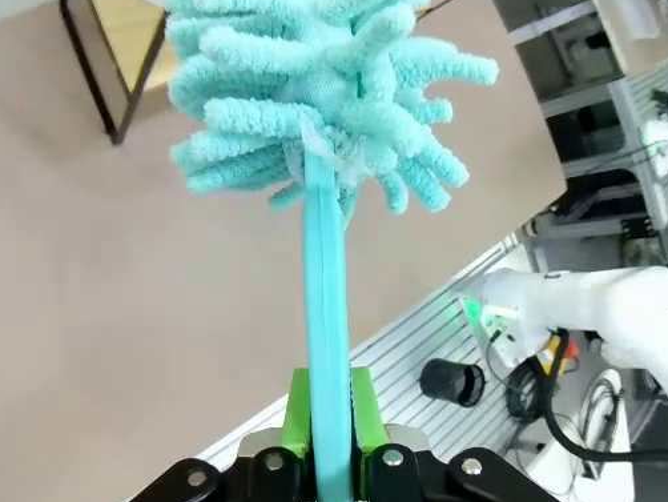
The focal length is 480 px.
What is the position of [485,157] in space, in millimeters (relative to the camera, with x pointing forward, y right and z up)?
(831, 272, 171)

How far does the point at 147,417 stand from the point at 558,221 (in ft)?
7.092

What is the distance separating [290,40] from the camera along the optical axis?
0.118 m

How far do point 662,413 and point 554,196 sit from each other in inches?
110.56

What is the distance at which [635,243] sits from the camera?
1.816 meters

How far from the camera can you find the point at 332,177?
120mm

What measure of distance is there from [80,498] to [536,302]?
2.790 feet

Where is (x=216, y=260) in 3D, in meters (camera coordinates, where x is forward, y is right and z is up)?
(0.578, -0.145, -0.010)

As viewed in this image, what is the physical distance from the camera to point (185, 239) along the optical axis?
56.0cm

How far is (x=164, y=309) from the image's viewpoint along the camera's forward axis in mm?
541

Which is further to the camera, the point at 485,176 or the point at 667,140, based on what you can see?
the point at 667,140

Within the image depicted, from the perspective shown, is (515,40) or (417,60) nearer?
(417,60)

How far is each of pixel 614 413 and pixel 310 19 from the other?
1.359 m

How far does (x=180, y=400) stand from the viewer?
0.543 m

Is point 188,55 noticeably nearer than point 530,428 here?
Yes

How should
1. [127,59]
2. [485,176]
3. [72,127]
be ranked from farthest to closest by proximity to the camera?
[485,176] → [72,127] → [127,59]

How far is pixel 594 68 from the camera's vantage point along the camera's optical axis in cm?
282.9

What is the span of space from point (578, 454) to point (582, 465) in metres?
0.478

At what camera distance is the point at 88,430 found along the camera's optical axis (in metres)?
0.482

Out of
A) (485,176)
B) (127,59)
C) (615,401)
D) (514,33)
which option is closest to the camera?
(127,59)

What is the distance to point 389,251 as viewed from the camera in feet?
2.329

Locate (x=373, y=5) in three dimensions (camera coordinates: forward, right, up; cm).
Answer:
(11.5, 1.0, 6.4)

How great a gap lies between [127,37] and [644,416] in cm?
326.5
